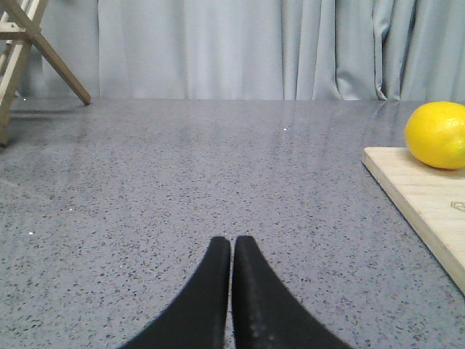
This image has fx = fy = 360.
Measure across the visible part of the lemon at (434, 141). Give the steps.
Actual size ≈ 6.8 cm
Opposite edges: (434, 102), (434, 167)
Size in pixels = 167 - 102 = 65 px
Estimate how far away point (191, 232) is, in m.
0.291
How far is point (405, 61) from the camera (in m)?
0.710
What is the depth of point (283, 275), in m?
0.244
